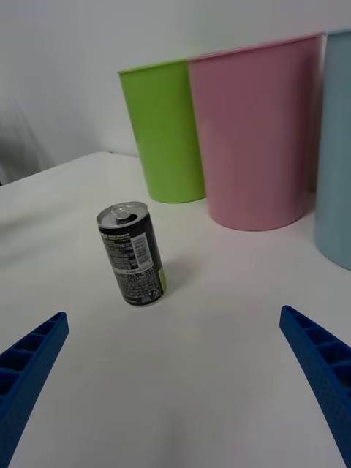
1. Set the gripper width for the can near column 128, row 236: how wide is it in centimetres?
approximately 4.9 cm
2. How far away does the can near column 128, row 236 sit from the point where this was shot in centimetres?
approximately 26.7 cm
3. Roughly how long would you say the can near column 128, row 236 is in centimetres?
approximately 11.1 cm
